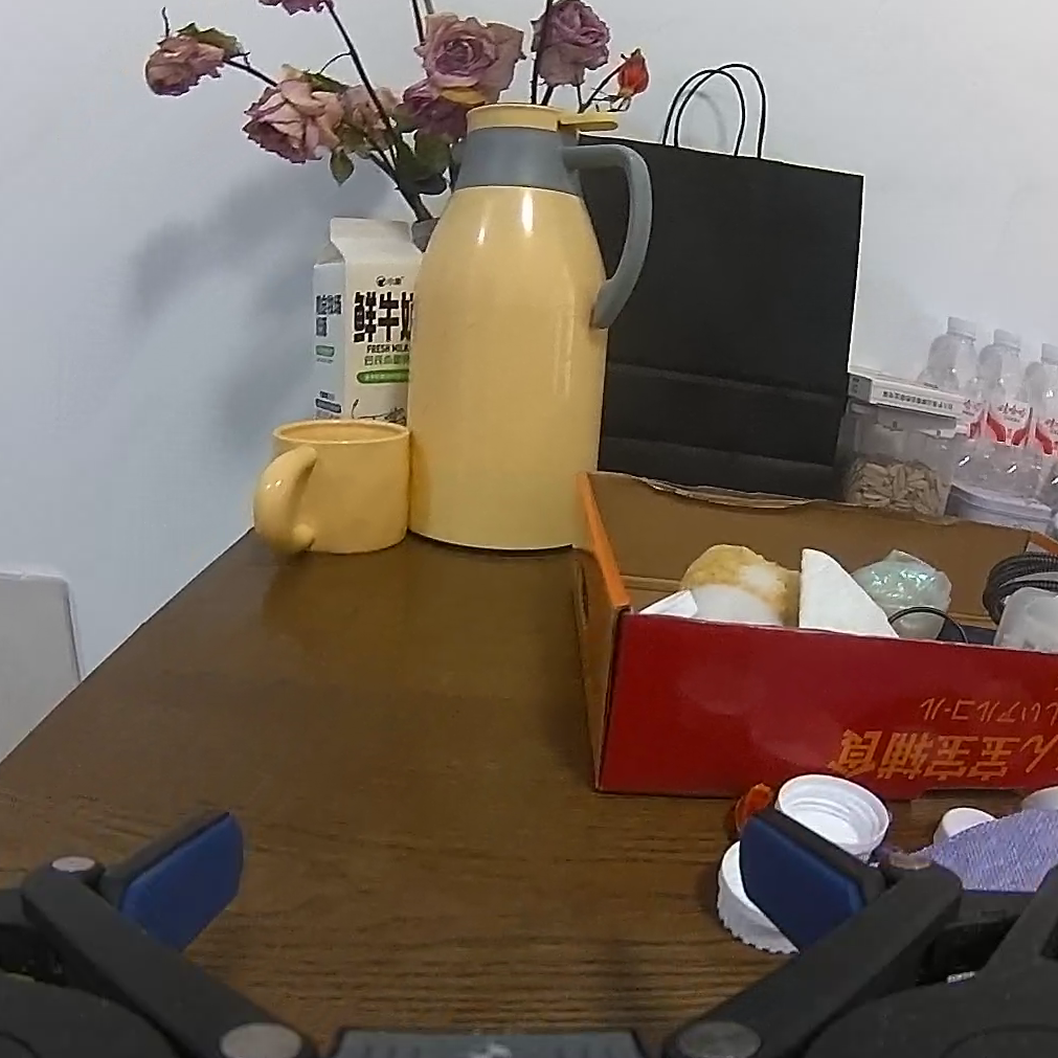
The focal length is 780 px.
Ignore everything else; how wide is the yellow thermos jug? Tell me briefly. 13.2 cm, roughly.
Give me the depth of the yellow thermos jug. Tell me briefly. 47.2 cm.
